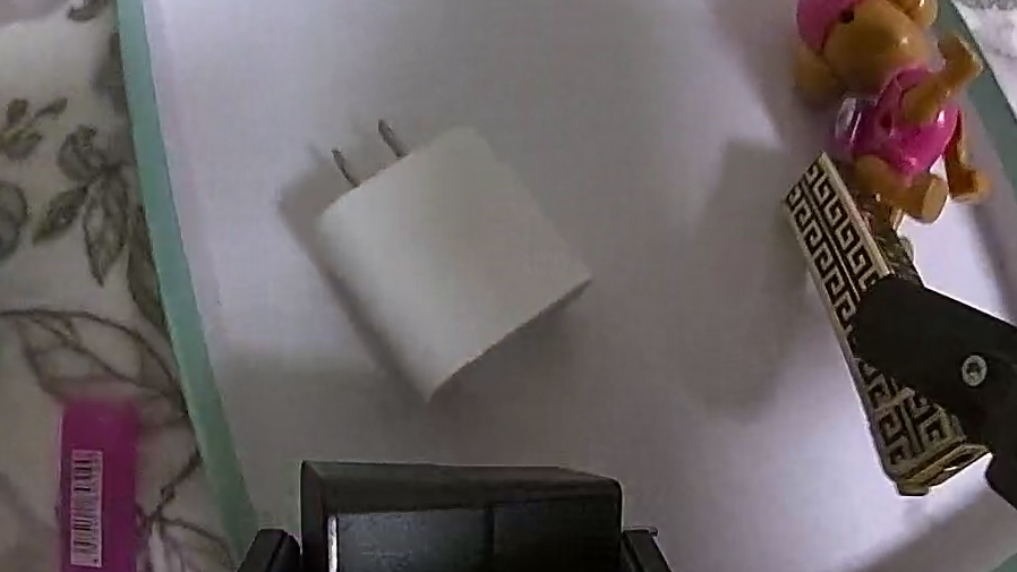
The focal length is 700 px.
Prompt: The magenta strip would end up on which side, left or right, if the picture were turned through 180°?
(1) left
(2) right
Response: 2

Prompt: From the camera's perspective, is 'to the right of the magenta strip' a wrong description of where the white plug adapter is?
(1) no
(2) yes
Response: 1

